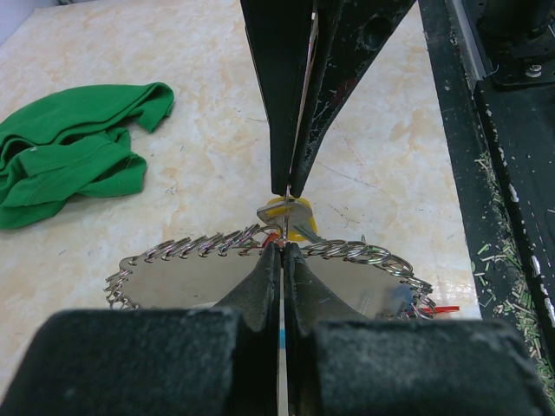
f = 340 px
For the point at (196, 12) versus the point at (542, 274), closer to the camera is the point at (542, 274).
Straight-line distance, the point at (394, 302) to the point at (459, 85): 12.3 inches.
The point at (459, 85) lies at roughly 14.9 inches from the camera.
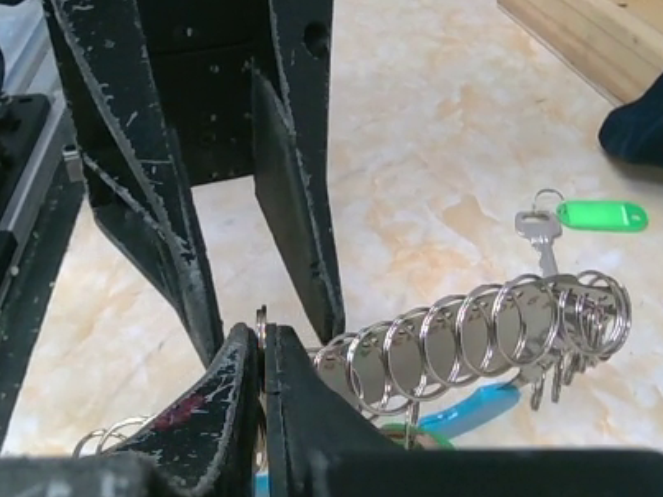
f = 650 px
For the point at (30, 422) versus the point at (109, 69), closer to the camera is the point at (109, 69).
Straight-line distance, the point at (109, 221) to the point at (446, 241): 8.7 inches.
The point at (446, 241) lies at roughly 14.7 inches from the camera.
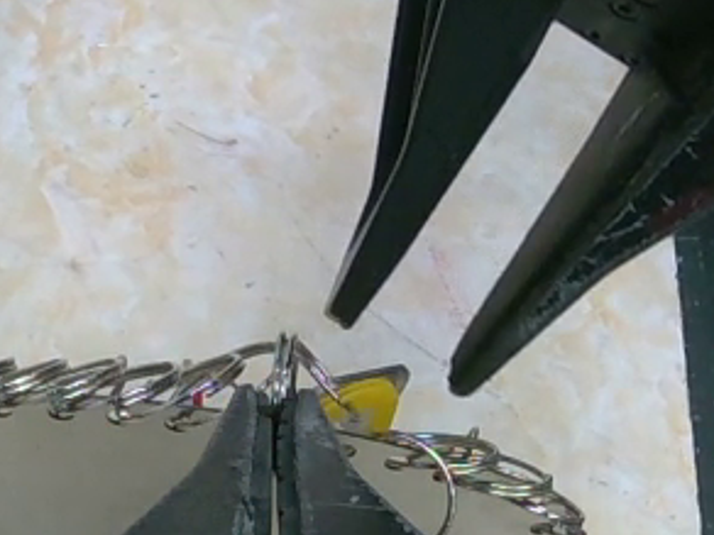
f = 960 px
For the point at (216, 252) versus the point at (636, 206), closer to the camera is the point at (636, 206).
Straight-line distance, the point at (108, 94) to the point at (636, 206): 10.9 inches.
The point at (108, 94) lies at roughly 15.2 inches from the camera.
